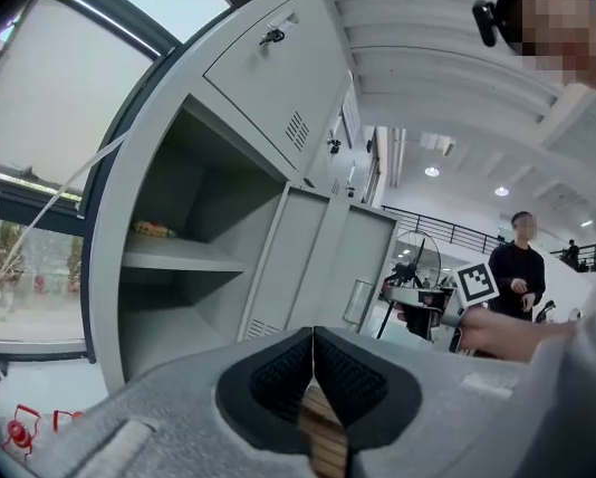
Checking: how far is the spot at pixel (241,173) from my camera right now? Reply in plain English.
Roughly 0.453 metres.
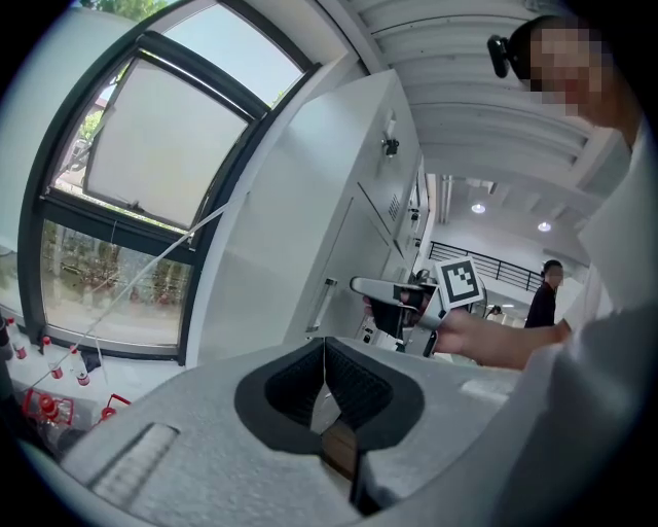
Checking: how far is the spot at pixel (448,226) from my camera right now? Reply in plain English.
Roughly 5.061 metres.
